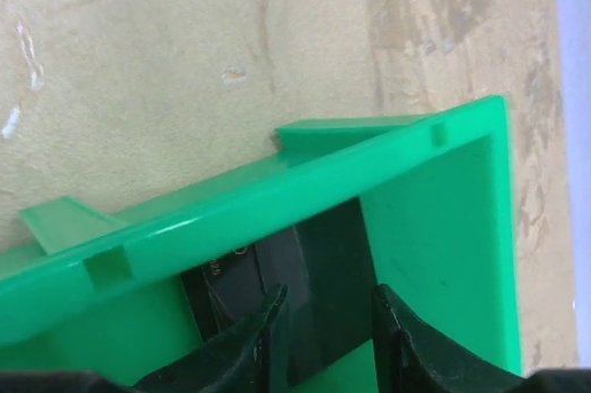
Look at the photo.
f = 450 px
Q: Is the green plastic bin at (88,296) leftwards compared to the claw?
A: Yes
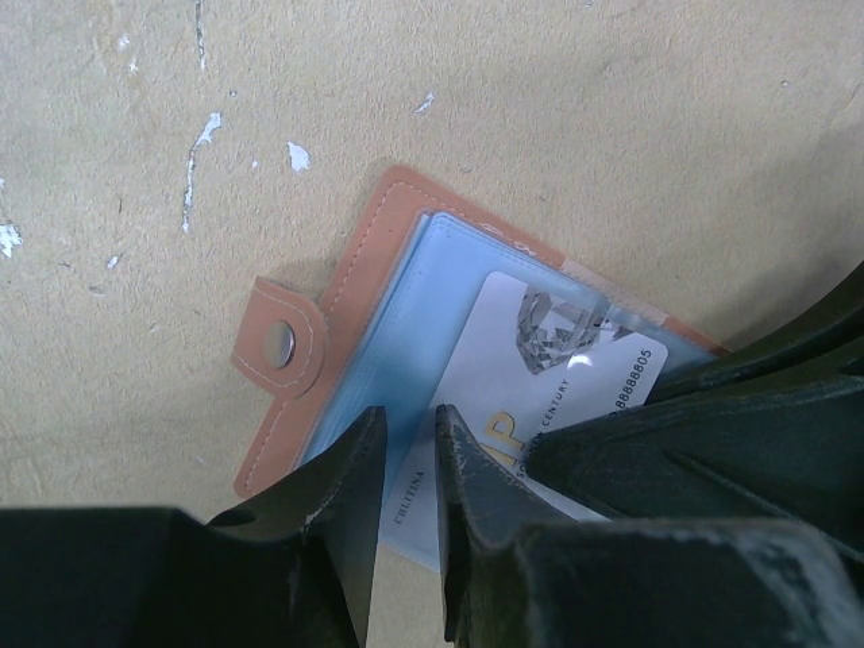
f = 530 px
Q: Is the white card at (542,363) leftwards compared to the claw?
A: No
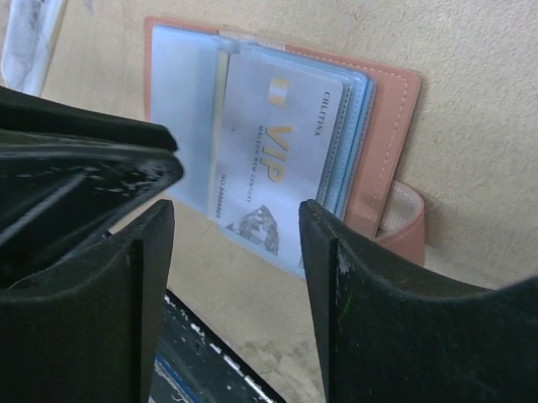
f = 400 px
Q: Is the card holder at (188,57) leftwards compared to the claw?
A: Yes
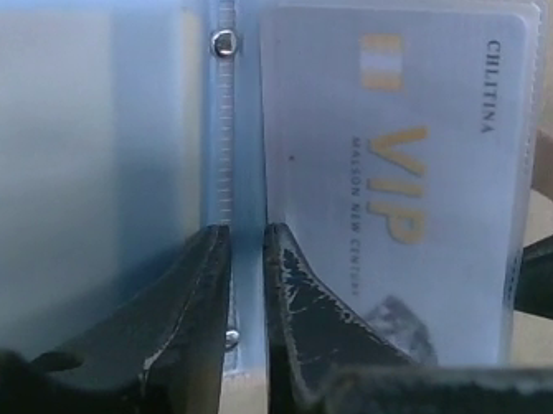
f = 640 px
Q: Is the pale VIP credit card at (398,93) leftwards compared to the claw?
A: No
